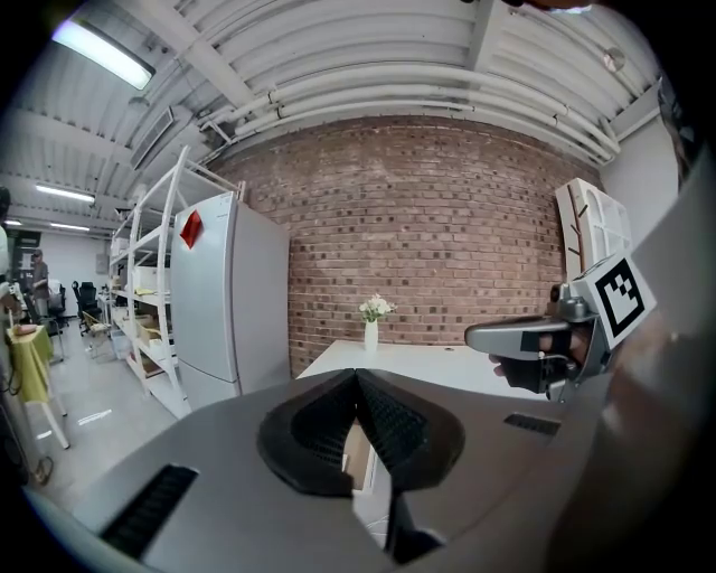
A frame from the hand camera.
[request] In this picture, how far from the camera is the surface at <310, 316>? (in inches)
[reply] 46.4
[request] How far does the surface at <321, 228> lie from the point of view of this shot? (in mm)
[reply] 1153
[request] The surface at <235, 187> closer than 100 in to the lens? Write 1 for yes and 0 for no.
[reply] 1
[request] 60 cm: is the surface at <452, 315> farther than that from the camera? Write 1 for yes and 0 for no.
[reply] 1
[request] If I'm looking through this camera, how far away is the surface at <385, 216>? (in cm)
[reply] 107.3
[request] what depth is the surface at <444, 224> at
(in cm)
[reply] 100.6
